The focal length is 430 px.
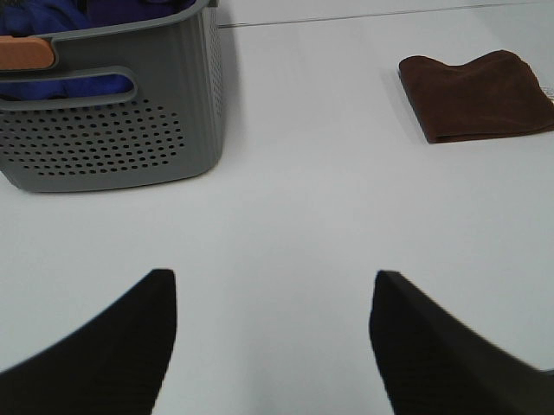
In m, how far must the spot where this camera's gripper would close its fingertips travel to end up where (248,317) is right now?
0.265

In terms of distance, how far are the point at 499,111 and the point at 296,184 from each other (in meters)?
0.276

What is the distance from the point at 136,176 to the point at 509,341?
38.0 centimetres

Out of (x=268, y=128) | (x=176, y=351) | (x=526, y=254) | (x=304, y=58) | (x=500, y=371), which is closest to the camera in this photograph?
(x=500, y=371)

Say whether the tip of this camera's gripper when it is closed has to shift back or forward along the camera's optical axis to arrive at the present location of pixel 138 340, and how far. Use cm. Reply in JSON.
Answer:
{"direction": "back", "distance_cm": 3.1}

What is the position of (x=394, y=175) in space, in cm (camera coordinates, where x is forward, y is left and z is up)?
(47.8, -13.3, 1.5)

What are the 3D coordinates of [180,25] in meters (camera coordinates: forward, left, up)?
(0.336, 0.074, 0.128)

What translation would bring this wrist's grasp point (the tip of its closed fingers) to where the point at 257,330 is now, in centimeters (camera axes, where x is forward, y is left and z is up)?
(24.4, 1.5, -9.0)

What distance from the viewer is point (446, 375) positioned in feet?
0.252

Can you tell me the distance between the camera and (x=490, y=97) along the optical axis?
541 millimetres

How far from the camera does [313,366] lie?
1.136 ft

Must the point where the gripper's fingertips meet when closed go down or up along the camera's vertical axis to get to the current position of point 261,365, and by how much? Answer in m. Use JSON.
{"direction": "down", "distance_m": 0.111}

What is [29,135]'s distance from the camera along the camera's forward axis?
39.1cm

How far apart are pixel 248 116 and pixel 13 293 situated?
316 mm

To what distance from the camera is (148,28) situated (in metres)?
0.326

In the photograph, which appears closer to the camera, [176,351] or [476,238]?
[176,351]

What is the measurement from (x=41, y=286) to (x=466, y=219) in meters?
0.416

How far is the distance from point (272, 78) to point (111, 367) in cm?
55.5

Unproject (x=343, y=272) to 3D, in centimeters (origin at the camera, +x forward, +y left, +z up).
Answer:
(40.0, -6.4, -7.9)

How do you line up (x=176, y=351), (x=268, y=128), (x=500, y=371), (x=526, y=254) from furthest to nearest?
1. (x=268, y=128)
2. (x=526, y=254)
3. (x=176, y=351)
4. (x=500, y=371)

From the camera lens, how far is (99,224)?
439 mm

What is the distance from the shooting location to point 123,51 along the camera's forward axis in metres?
0.337

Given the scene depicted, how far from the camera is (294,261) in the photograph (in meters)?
0.408

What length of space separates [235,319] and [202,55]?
23.1 centimetres

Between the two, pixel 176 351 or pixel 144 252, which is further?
pixel 144 252

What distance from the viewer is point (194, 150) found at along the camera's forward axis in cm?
44.2

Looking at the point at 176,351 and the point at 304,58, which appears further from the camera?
the point at 304,58
